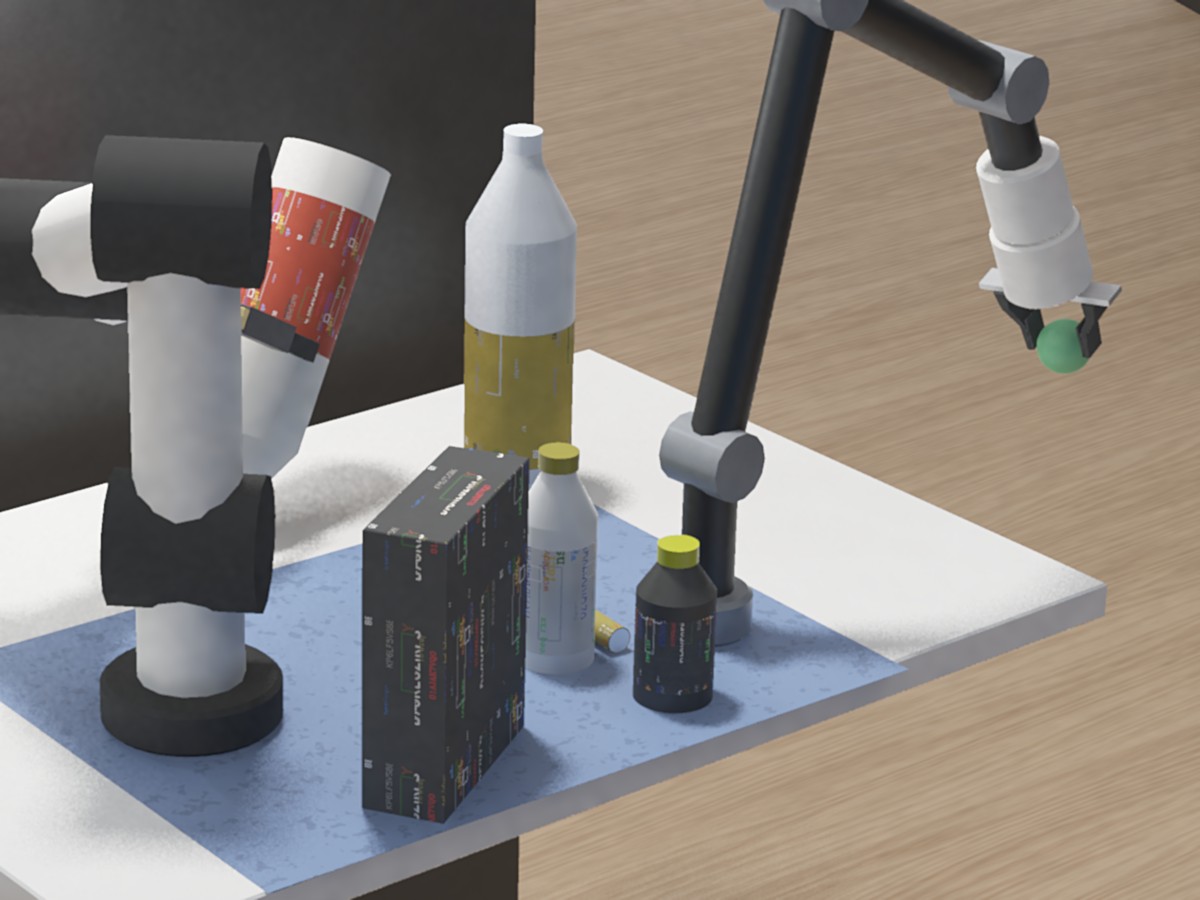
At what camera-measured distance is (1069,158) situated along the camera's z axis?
6.92 metres

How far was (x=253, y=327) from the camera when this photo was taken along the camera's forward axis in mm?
2780

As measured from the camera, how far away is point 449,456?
2.55 metres

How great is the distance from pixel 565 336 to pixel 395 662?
54.2cm

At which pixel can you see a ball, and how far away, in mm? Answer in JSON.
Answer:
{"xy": [1060, 347], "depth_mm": 2997}

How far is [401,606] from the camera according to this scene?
2448 mm

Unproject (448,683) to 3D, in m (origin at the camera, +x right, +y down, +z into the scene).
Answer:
(-0.101, 0.155, 2.464)

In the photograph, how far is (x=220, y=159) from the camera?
8.050 ft

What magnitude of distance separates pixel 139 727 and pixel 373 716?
0.19 metres

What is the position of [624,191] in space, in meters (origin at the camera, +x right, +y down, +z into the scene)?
(0.044, -0.466, 6.675)

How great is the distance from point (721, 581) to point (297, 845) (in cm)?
44.5

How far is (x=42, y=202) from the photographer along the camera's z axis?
2.63m

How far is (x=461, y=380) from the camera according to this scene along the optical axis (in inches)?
132.93

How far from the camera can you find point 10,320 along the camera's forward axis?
3030mm

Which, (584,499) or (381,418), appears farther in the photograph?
(381,418)

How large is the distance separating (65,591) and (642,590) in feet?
1.56

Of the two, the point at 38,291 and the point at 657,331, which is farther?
the point at 657,331

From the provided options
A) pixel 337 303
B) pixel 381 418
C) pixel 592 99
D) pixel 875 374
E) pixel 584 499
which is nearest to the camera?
pixel 584 499
